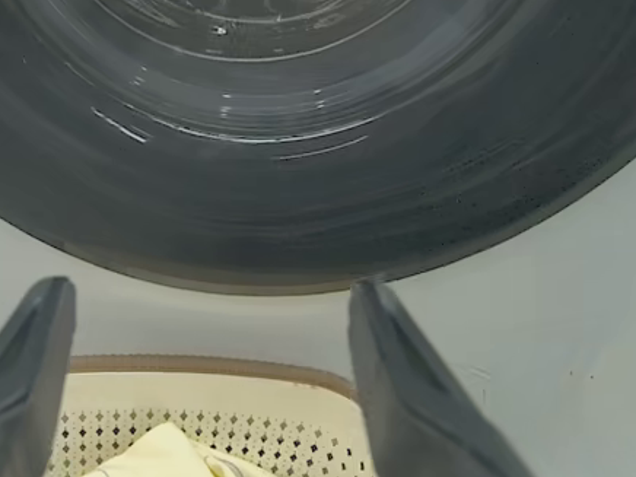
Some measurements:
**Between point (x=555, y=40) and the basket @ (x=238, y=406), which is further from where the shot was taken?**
the basket @ (x=238, y=406)

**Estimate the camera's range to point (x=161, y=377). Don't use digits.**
forty-nine centimetres

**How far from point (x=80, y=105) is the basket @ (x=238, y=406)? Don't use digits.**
twenty-four centimetres

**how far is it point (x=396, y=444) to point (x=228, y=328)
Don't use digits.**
forty-two centimetres

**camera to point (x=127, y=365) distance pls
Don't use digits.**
forty-eight centimetres

